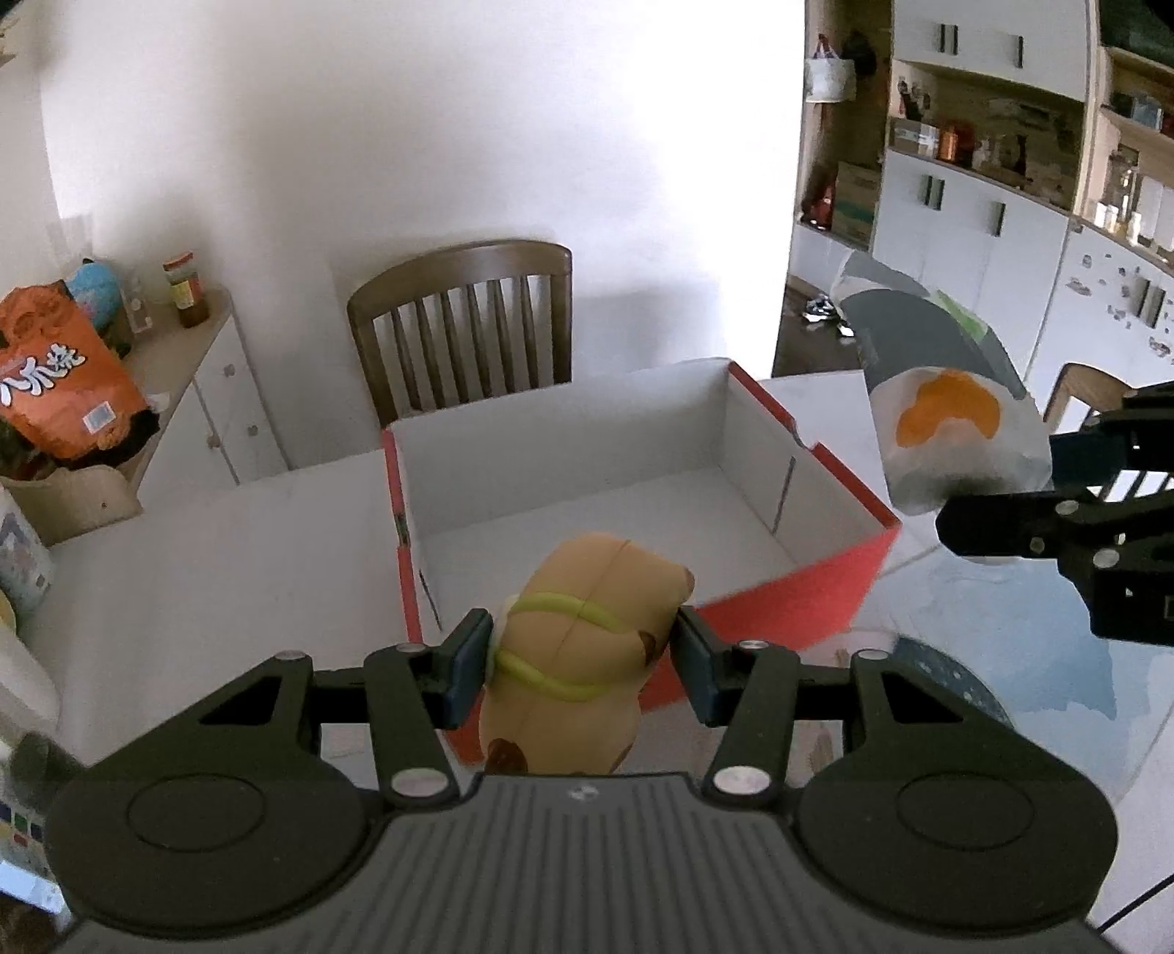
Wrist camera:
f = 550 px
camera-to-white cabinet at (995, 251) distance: 1.58 metres
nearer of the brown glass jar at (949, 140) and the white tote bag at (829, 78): The brown glass jar
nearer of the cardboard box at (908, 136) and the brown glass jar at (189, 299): The brown glass jar
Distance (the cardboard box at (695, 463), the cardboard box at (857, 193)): 2.57 metres
